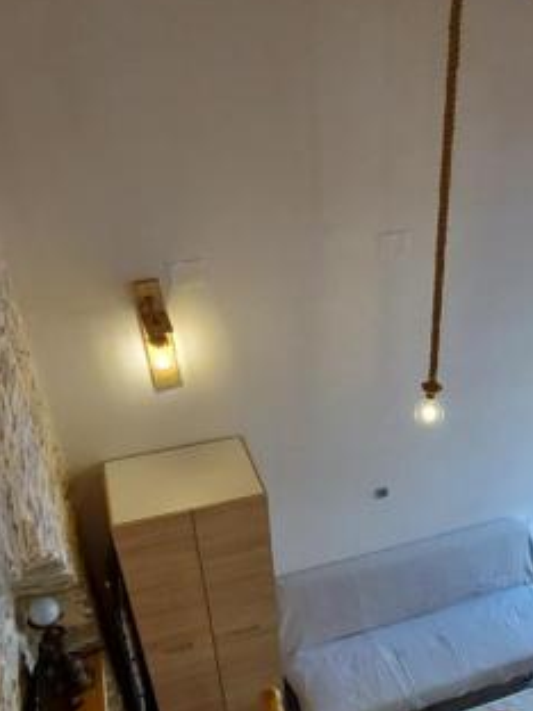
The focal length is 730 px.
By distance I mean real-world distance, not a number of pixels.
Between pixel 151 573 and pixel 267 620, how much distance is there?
73 cm

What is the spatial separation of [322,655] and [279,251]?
238 centimetres

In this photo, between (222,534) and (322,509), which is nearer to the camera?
(222,534)

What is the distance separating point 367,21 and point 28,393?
216 centimetres

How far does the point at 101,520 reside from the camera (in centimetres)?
412

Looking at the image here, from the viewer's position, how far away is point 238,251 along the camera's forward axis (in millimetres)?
3652

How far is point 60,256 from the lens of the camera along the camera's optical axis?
11.4 ft

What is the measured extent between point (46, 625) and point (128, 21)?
232 cm

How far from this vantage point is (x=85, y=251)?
349cm

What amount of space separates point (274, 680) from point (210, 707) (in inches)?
15.5

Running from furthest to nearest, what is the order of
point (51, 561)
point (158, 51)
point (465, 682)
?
1. point (465, 682)
2. point (158, 51)
3. point (51, 561)

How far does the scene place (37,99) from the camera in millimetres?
3219

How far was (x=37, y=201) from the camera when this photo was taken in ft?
11.0

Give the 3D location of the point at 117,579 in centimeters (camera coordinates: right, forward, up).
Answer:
(-81, 400, -127)

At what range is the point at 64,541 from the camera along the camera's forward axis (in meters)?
3.37

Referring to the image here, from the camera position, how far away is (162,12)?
3211mm

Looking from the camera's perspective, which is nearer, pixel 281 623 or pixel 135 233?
pixel 135 233

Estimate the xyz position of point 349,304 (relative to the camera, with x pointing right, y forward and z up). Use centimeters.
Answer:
(46, 391, 24)

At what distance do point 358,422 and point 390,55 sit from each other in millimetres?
1887

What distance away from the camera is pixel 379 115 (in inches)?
140

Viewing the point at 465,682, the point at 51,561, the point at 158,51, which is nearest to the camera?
the point at 51,561

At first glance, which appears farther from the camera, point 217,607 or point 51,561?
point 217,607

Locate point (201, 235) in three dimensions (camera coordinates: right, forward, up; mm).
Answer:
(-274, 3582, 513)
